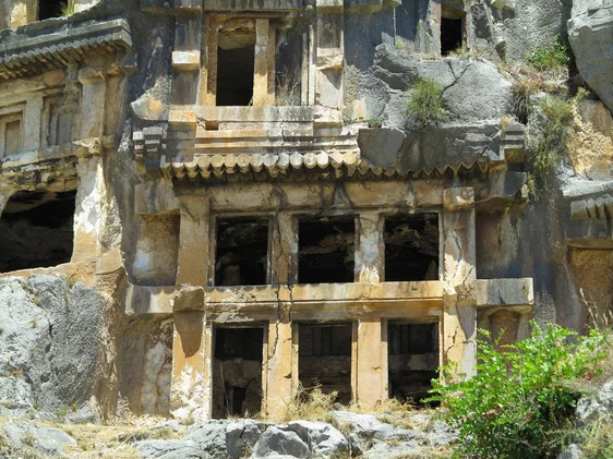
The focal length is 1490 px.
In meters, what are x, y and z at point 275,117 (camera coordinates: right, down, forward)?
(-0.47, -1.70, 22.49)

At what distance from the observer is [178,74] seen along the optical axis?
23.0 metres

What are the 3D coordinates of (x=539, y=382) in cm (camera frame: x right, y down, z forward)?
(247, 162, 1580)

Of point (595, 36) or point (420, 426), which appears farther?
point (595, 36)

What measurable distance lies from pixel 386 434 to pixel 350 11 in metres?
7.80

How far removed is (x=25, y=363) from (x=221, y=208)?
13.5ft

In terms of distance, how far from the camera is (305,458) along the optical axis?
1750 cm

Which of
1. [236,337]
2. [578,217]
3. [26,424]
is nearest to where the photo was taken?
[26,424]

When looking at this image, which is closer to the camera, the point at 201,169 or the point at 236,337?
the point at 201,169

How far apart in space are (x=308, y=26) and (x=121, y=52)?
294cm

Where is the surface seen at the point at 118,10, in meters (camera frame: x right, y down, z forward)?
(-2.95, -3.44, 23.33)

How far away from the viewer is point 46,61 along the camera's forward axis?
23687 mm

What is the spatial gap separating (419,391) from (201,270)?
653 cm

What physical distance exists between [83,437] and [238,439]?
1932 millimetres

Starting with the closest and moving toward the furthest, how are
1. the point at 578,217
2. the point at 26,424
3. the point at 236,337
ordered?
the point at 26,424, the point at 578,217, the point at 236,337

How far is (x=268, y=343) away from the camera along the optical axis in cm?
2189

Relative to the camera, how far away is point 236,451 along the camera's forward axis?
1768 cm

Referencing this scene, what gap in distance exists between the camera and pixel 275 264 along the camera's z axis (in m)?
22.3

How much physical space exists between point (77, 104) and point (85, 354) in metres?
4.70

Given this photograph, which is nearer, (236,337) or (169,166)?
(169,166)

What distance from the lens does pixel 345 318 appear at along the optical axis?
21.9 metres

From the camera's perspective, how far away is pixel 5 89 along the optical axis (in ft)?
79.7

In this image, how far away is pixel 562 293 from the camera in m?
21.8
